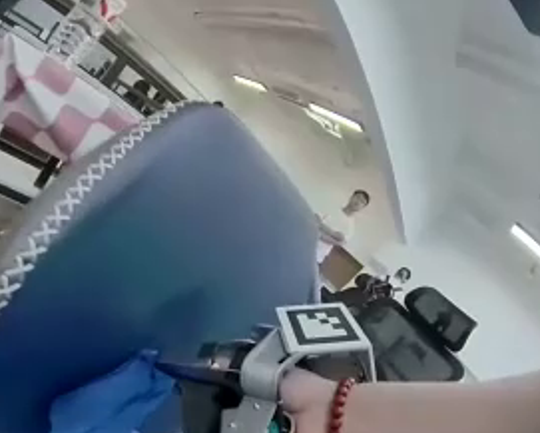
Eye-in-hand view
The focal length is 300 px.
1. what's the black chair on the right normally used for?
sitting on
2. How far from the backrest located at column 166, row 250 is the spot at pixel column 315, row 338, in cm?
13.7
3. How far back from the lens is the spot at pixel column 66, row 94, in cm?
43.0
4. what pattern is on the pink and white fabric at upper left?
checkered squares
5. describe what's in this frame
A tilted indoor view with a large blue surface edged in white stitching, a hand with a red bead bracelet at a gripper carrying a square marker, and people and a black chair in the background.
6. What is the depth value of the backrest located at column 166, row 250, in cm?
22.8
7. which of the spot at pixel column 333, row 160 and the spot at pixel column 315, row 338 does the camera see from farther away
spot at pixel column 333, row 160
